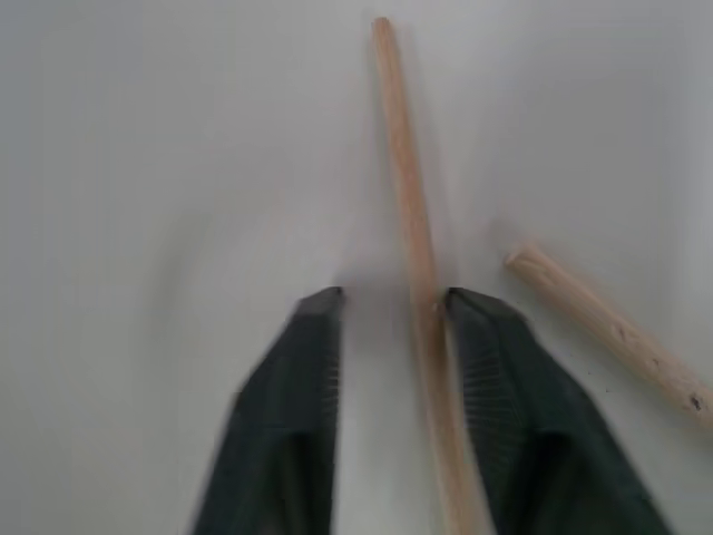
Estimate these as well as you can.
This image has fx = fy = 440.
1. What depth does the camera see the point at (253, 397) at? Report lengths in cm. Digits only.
6.6
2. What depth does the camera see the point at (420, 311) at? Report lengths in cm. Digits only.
9.7
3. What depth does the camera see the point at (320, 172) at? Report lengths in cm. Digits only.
10.4
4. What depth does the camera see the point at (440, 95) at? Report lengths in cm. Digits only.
10.2
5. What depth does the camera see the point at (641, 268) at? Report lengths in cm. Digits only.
9.5
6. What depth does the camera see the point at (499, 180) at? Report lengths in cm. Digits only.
10.1
